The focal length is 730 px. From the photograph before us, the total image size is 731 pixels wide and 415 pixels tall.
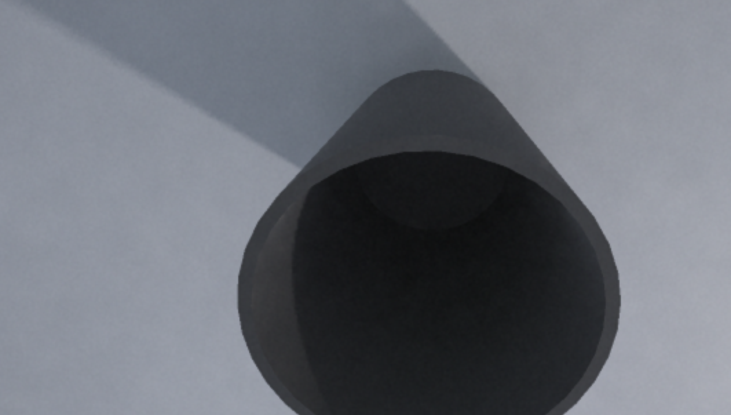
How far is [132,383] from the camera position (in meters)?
0.286

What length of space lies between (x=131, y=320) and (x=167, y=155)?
0.228ft

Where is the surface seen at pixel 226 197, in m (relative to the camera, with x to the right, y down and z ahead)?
(-0.047, -0.003, 0.248)

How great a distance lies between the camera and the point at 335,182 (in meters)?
0.211

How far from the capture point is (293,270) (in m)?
0.177

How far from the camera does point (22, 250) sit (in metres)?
0.264

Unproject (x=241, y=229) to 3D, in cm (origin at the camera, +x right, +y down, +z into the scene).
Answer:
(-4.2, 0.8, 25.3)

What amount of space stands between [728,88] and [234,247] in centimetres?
16.8

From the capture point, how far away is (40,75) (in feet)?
0.775

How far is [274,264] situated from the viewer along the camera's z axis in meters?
0.163

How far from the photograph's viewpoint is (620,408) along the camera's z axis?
0.270 meters

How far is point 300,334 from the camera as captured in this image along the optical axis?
17.3 cm
